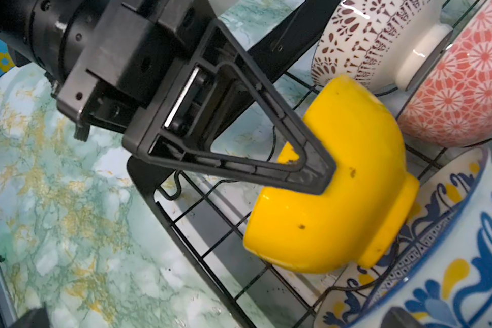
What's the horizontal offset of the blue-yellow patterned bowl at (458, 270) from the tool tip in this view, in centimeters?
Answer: Right by 9.0 cm
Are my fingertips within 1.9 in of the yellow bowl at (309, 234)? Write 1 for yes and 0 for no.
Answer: 0
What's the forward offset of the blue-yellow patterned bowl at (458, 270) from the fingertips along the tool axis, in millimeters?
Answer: 27 mm
